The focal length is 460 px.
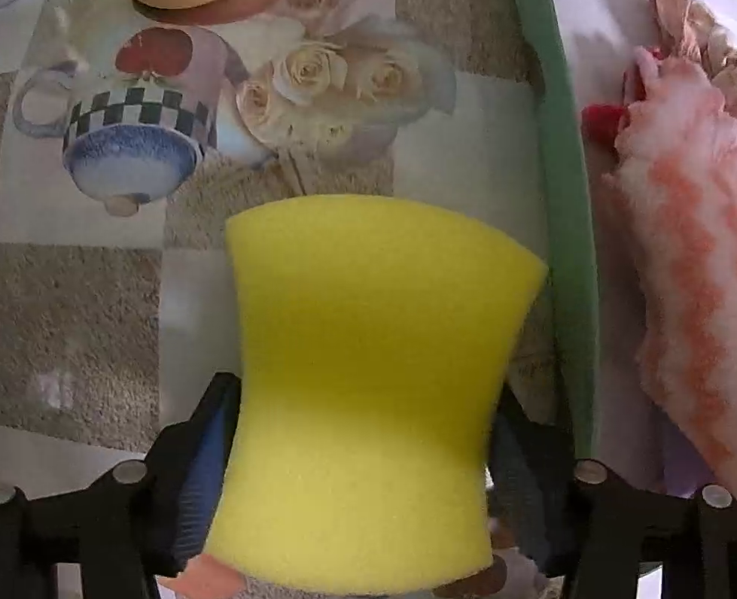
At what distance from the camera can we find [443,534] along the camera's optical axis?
0.313ft

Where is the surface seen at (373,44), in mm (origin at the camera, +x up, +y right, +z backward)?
(79, 2, -128)

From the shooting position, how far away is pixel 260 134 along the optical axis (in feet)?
0.41

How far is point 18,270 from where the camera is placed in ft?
0.38

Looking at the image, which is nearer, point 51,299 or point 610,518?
point 610,518

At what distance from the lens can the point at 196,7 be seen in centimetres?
12.1

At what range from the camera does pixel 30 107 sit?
113mm

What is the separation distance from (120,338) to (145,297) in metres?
0.01

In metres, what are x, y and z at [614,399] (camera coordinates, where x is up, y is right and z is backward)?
(-0.035, 0.082, -0.137)

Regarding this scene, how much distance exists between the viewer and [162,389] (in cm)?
12.2

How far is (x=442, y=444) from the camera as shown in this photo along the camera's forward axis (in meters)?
0.10

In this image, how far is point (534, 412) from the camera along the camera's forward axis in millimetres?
135

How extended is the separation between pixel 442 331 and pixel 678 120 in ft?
0.30

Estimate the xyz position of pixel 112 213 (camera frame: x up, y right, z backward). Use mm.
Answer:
(24, -75, -119)

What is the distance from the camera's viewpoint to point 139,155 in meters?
0.12

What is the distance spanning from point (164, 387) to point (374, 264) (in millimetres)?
73

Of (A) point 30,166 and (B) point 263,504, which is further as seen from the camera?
(A) point 30,166

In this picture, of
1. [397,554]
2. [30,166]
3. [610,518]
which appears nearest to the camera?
[610,518]

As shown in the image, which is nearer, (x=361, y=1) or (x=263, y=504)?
(x=263, y=504)

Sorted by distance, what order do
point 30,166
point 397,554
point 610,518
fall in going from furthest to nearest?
point 30,166, point 397,554, point 610,518

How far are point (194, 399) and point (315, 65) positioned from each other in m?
0.10

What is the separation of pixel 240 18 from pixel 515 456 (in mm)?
145

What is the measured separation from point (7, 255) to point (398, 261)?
0.402 ft
